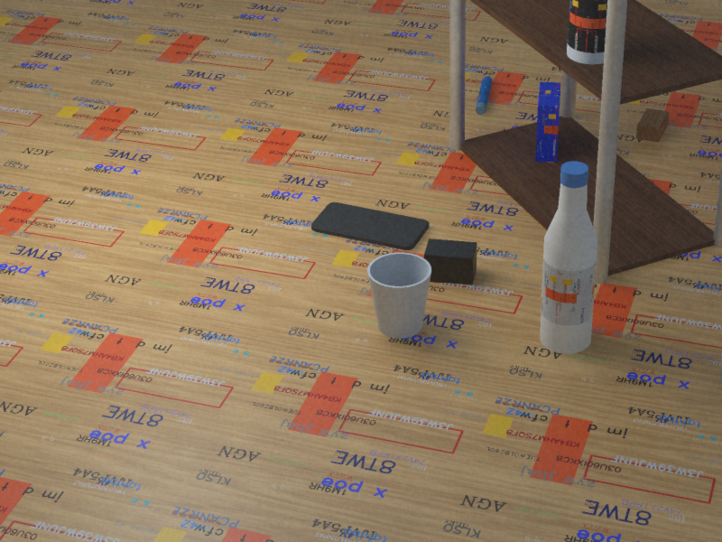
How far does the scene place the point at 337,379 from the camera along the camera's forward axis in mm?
1749

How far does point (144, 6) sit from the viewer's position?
104.52 inches

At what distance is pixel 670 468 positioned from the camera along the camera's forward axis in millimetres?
1604

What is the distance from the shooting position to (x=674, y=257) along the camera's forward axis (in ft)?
6.368

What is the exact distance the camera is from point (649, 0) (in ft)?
8.576

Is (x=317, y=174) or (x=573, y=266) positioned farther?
(x=317, y=174)

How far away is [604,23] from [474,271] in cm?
34.1

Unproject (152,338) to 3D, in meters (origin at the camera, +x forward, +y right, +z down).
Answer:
(1.828, -0.249, 0.081)

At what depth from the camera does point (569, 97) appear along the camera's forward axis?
7.317ft

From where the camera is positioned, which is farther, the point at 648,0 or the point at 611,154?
the point at 648,0

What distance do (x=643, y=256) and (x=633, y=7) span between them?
0.330 metres

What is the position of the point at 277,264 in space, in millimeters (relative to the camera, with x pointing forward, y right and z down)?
(1956, -107, -9)

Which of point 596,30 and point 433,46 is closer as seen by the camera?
point 596,30

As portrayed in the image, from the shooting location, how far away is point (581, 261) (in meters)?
1.709

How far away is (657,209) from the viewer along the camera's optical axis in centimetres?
202.6

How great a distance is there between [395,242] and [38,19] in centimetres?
96.7

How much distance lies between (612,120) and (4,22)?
126.2 centimetres
